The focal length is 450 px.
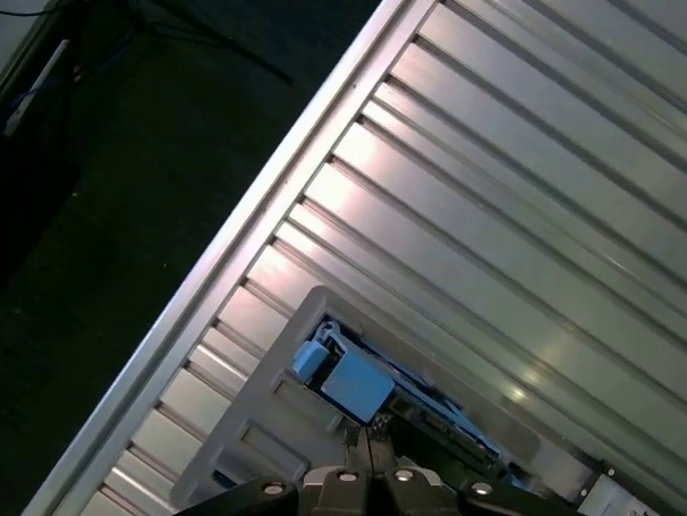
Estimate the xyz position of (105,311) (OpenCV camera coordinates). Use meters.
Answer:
(-0.611, 0.137, 1.139)

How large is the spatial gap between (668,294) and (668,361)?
5.4 centimetres

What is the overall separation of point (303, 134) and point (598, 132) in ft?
0.774

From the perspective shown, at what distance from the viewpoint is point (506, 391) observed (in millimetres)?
353

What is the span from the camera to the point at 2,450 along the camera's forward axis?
3.714 feet

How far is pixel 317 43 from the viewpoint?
118.5 centimetres

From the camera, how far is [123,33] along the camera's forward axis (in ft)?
3.556

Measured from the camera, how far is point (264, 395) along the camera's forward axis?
1.118ft

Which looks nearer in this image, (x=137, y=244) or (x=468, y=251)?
(x=468, y=251)

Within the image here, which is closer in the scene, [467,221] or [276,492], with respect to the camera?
[276,492]

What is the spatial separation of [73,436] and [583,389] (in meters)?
1.236

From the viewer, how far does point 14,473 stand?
1131 mm

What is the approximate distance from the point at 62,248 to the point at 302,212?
1046 mm

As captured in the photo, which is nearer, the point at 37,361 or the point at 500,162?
the point at 500,162

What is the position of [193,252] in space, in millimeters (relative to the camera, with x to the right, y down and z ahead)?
(-385, -14, 1145)

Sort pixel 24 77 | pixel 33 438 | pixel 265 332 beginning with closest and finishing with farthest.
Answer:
pixel 265 332, pixel 24 77, pixel 33 438

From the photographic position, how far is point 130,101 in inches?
45.74

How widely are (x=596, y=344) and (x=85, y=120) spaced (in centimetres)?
125.9

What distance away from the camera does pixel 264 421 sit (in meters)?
0.340

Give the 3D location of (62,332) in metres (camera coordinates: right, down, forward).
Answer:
(-0.724, 0.193, 1.137)

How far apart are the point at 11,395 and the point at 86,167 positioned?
2.038 feet

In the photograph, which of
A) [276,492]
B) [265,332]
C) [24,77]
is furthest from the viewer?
[24,77]

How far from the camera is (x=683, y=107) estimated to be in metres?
0.360
